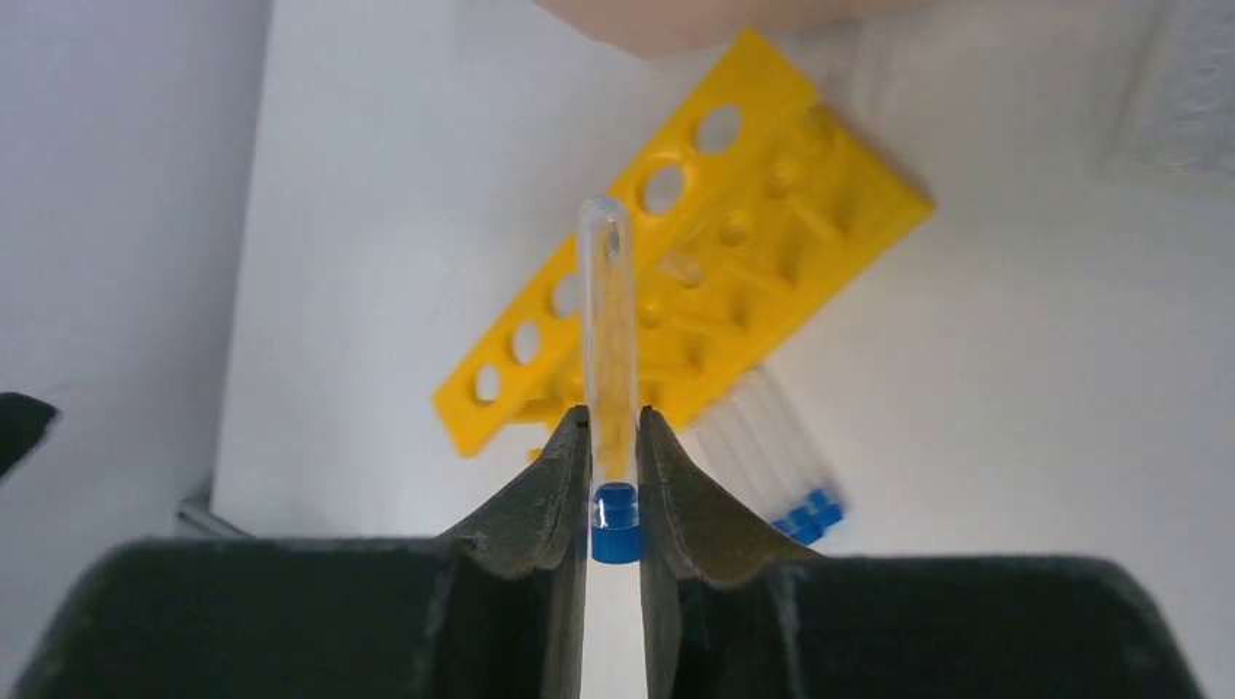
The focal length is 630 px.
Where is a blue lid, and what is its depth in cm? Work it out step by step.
Pixel: (615, 513)
Endpoints: (616, 482), (616, 564)
Size in the image = 564 − 482 = 82 px
Physical size ≈ 1.6 cm
Depth = focal length × physical size / size in the image = 630 × 1.6 / 82 = 12.3 cm
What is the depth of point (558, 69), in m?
0.407
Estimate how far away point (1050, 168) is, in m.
0.255
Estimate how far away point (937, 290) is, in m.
0.276
